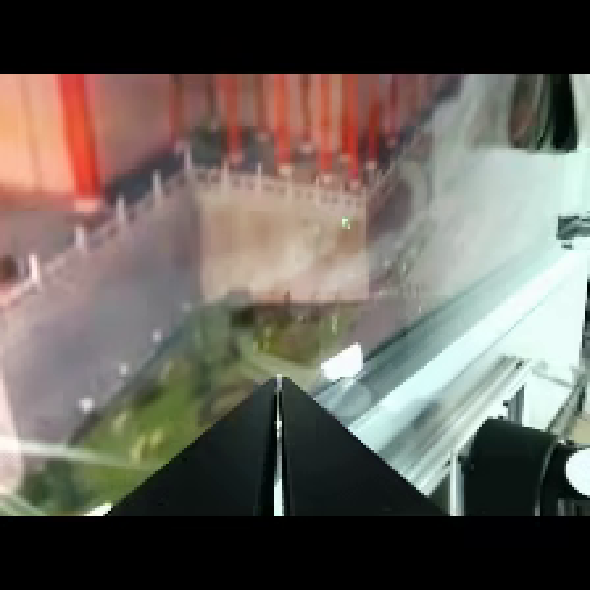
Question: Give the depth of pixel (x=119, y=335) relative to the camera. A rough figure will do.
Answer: The depth is 31 cm.

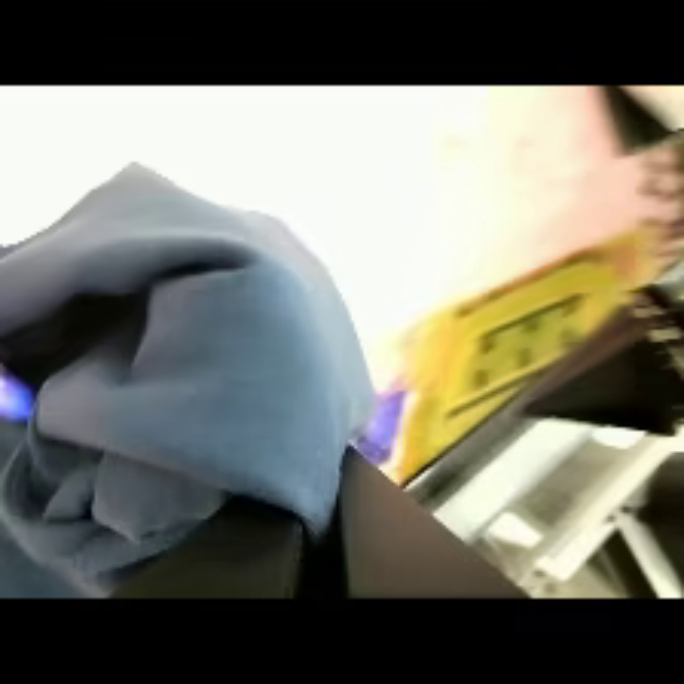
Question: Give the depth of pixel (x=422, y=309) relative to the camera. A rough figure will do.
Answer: The depth is 62 cm.

